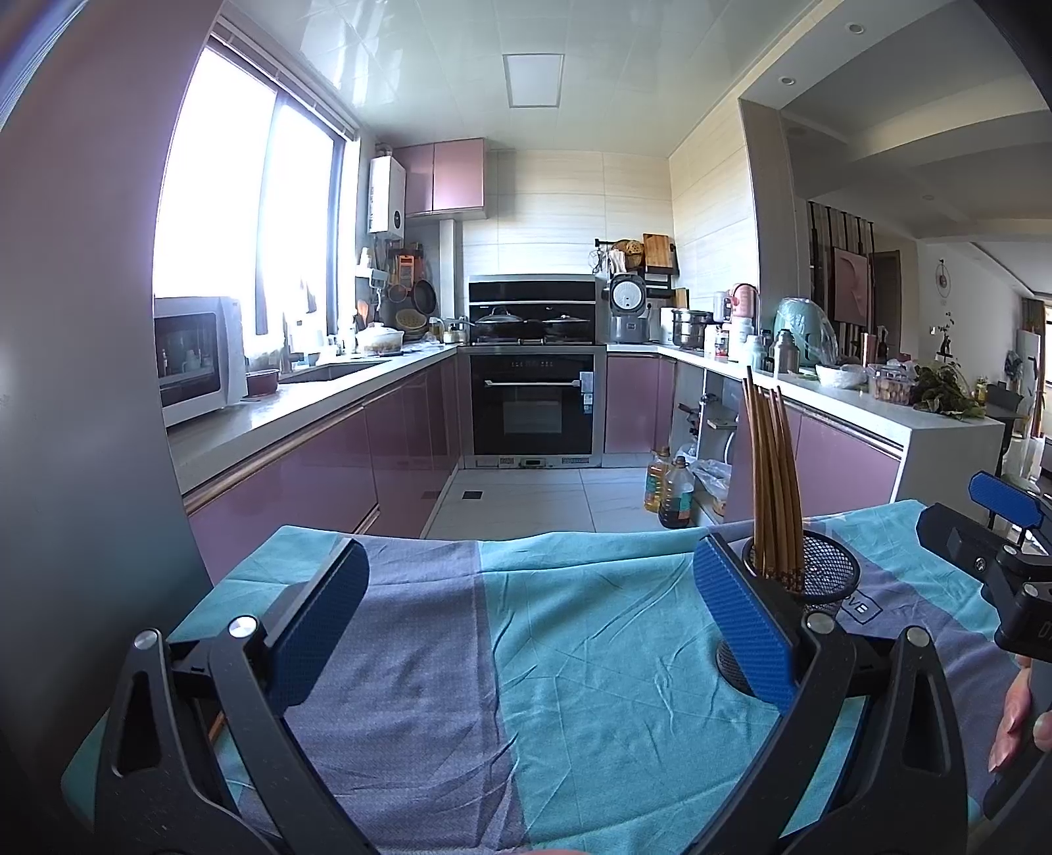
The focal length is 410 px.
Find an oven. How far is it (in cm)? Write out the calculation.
Position in the image: (538, 405)
Edges: (470, 405), (604, 407)
Apparent span = √((604 - 470)² + (407 - 405)²) = 134 px
Physical span ≈ 81.3 cm
Depth = focal length × physical span / apparent span = 410 × 81.3 / 134 = 248.8 cm
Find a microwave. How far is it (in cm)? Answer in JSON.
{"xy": [198, 342], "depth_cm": 59.3}
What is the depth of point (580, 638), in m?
0.28
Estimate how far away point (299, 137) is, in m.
1.41
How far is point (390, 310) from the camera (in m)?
2.53
